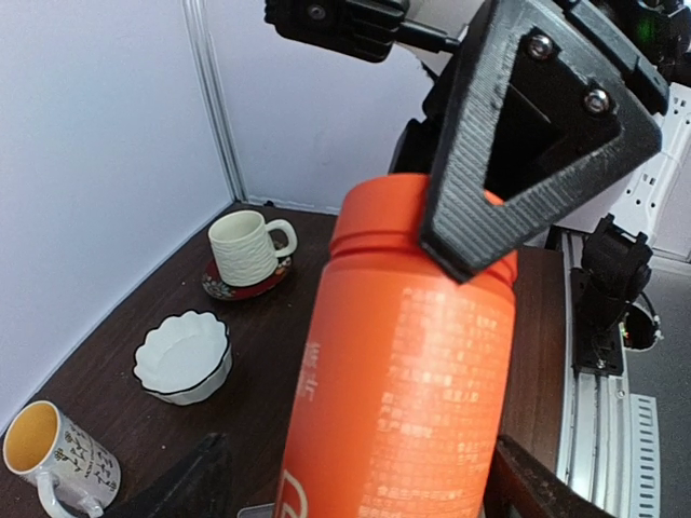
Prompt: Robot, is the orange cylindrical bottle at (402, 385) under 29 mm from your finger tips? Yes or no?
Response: No.

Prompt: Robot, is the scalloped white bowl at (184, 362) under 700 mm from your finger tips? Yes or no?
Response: Yes.

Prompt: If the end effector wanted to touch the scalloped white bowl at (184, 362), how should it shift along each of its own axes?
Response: Left 234 mm, down 208 mm, forward 287 mm.

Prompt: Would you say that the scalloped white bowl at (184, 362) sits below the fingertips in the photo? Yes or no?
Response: No.

